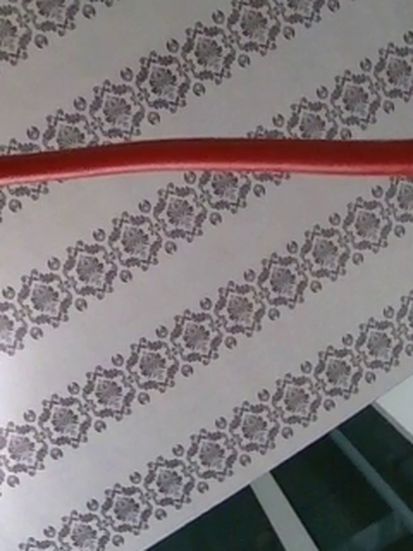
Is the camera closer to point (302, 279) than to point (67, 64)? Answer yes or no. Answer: no
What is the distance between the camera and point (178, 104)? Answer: 728 mm
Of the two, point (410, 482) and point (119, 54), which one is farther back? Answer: point (410, 482)
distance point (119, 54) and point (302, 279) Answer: 333 mm
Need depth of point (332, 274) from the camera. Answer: 821 mm
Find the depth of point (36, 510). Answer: 816 mm
